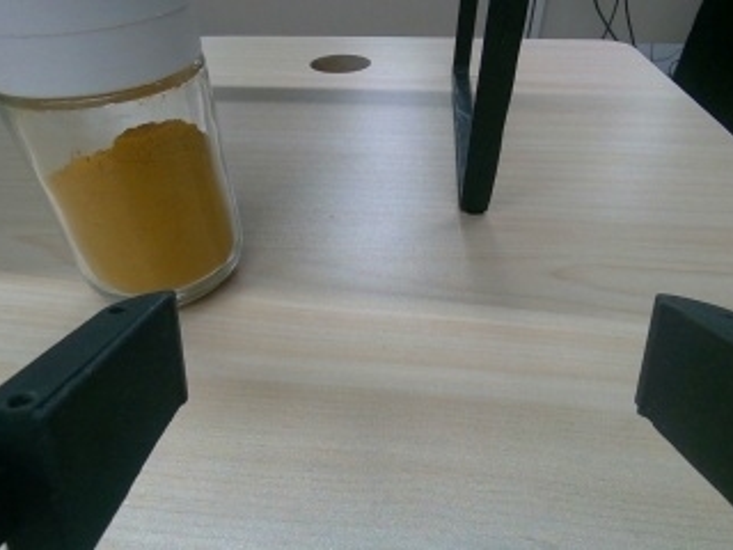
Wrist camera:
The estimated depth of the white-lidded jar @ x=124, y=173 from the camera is 144mm.
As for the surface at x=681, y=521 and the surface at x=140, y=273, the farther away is the surface at x=140, y=273.
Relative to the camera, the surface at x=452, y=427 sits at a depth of 142mm.
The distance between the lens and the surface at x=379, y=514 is 123mm.
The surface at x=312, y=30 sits 1631mm from the camera.
